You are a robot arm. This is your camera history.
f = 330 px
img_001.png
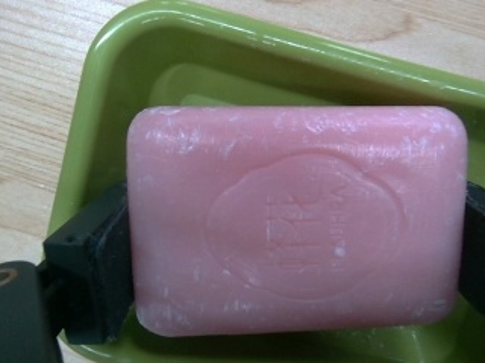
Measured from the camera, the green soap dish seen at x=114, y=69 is 7.7 centimetres away.
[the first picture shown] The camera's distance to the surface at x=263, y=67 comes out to 8.2 centimetres.
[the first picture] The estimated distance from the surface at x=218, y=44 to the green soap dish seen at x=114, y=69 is 2.4 centimetres.
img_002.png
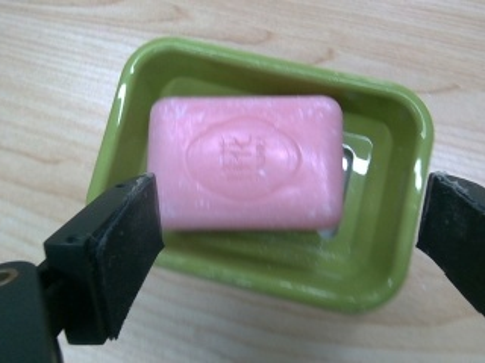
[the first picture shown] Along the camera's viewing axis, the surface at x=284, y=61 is 7.2 centimetres out.
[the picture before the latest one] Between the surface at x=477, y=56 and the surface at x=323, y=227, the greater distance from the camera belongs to the surface at x=477, y=56.
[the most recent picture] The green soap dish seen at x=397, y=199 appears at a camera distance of 13.0 centimetres.
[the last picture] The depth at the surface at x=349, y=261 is 14.7 centimetres.
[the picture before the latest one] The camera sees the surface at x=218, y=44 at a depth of 7.5 centimetres.
